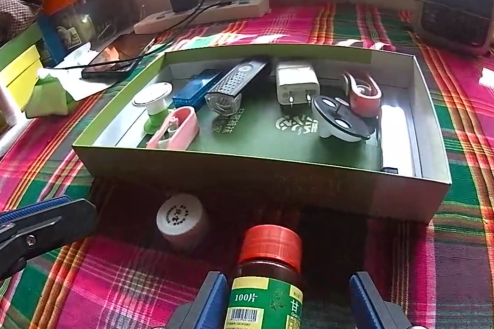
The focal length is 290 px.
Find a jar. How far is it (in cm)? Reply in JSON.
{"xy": [265, 304], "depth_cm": 9.8}
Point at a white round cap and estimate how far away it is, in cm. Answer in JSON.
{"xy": [183, 216], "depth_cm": 14.1}
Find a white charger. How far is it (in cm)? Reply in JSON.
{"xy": [299, 85], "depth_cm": 20.4}
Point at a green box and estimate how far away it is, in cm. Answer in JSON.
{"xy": [332, 173], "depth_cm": 13.2}
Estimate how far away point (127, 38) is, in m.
0.358
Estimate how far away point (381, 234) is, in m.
0.146
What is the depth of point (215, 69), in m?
0.250
